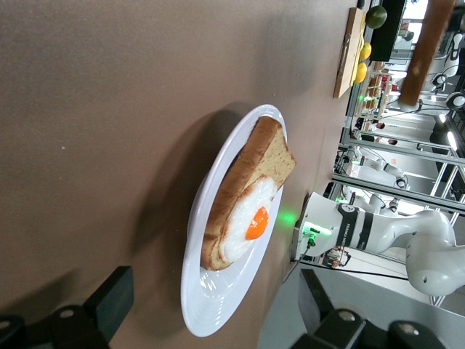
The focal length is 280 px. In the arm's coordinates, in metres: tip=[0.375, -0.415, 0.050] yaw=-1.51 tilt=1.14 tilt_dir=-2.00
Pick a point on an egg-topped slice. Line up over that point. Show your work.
Egg-topped slice: pixel (249, 217)
Going straight down, the gripper lands at: (180, 268)
Error right in the picture: about 0.087 m
Error up in the picture: about -0.018 m, after correcting for the viewing angle (in raw pixels, the point is above the landing spot)
Picture right, in the arm's axes = (cos(yaw), sin(yaw)) = (cos(-1.51), sin(-1.51)) = (0.061, -0.998)
Picture up, in the arm's axes = (-sin(yaw), cos(yaw)) = (0.998, 0.061)
Move = error right * picture right + error up * picture up = 0.087 * (0.061, -0.998) + (-0.018) * (0.998, 0.061) = (-0.013, -0.088) m
Target = tip + move = (0.375, -0.415) + (-0.013, -0.088) = (0.362, -0.503) m
Length of the move = sqrt((-0.013)^2 + (-0.088)^2) = 0.089 m
Already lined up (within 0.02 m)? 0.089 >= 0.02, so no
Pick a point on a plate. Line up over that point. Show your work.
Plate: pixel (212, 294)
Going straight down, the gripper lands at: (180, 268)
Error right in the picture: about 0.048 m
Error up in the picture: about -0.088 m
Picture right, in the arm's axes = (cos(yaw), sin(yaw)) = (cos(-1.51), sin(-1.51)) = (0.061, -0.998)
Picture up, in the arm's axes = (-sin(yaw), cos(yaw)) = (0.998, 0.061)
Move = error right * picture right + error up * picture up = 0.048 * (0.061, -0.998) + (-0.088) * (0.998, 0.061) = (-0.085, -0.053) m
Target = tip + move = (0.375, -0.415) + (-0.085, -0.053) = (0.290, -0.468) m
Length of the move = sqrt((-0.085)^2 + (-0.053)^2) = 0.100 m
Already lined up (within 0.02 m)? 0.100 >= 0.02, so no
